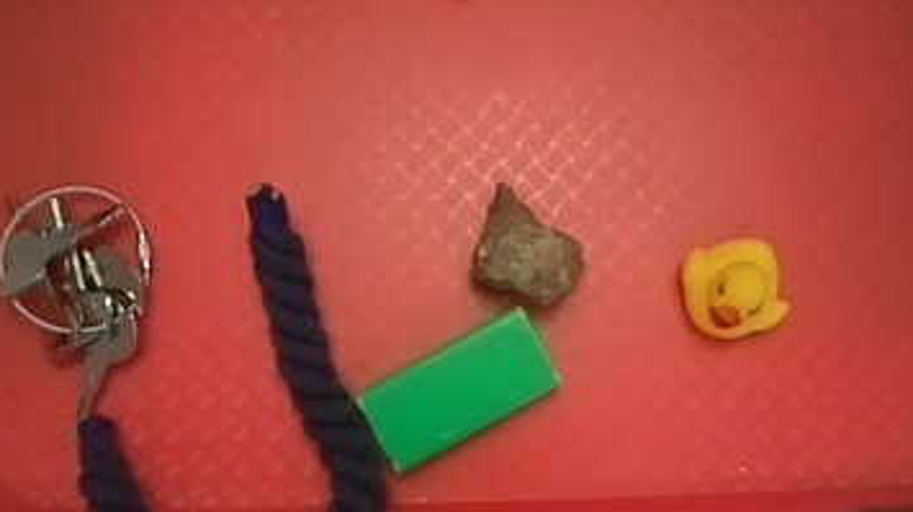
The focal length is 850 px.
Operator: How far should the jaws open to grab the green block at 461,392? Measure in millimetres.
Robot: about 30 mm
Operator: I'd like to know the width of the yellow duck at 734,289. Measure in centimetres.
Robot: about 3.3 cm
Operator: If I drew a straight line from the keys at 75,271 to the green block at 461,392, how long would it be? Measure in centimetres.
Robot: about 13.9 cm
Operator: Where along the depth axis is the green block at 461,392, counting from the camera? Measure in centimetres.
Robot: about 28.3 cm
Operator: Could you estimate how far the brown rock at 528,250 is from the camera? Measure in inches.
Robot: about 11.2 in
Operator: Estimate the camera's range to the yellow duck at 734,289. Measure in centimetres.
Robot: about 28.9 cm
